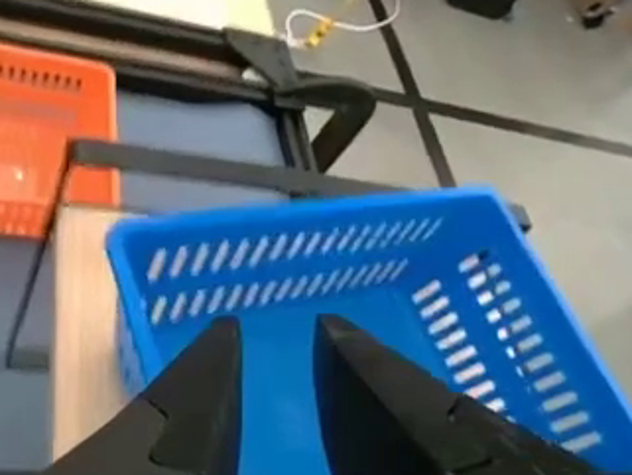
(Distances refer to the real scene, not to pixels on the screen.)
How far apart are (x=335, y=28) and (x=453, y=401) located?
2369 mm

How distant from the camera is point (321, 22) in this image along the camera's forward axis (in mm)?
2273

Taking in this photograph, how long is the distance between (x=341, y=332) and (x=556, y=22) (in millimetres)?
3556

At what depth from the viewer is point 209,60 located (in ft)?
1.722

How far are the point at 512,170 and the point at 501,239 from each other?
90.01 inches

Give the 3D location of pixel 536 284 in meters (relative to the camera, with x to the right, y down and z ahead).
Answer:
(0.072, 0.016, 0.228)

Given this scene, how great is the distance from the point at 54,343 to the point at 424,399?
0.497 feet

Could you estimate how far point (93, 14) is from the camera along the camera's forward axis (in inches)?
18.40

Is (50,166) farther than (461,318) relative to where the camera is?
Yes

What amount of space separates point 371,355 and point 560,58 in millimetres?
3314

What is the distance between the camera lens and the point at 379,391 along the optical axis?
7.8 centimetres

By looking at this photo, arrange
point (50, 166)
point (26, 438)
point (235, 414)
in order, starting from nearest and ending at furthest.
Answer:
1. point (235, 414)
2. point (26, 438)
3. point (50, 166)

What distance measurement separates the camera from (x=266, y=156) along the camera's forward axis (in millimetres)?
496

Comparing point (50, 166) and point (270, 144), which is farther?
point (270, 144)

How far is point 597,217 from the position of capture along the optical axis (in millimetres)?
2519

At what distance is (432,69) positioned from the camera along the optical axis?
251.9 cm

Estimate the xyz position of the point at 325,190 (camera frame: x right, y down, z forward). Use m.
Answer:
(0.003, -0.017, 0.239)

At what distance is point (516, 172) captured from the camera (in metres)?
2.426

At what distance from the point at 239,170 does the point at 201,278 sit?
4.9cm

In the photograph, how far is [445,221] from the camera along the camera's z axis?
9.32 inches

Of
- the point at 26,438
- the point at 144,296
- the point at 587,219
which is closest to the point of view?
the point at 144,296

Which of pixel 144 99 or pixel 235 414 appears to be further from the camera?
pixel 144 99

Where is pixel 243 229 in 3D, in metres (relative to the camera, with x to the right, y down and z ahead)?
(-0.021, -0.002, 0.180)
